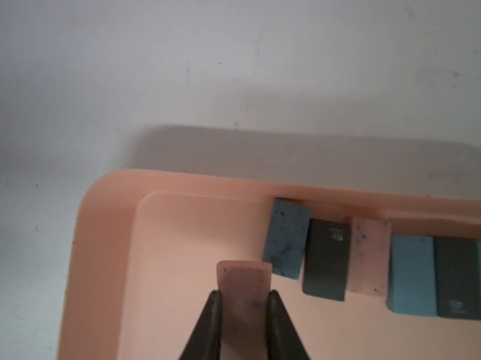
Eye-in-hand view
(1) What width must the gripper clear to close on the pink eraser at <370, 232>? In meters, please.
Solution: approx. 0.025 meters
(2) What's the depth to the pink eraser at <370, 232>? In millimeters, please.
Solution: approx. 134 millimeters
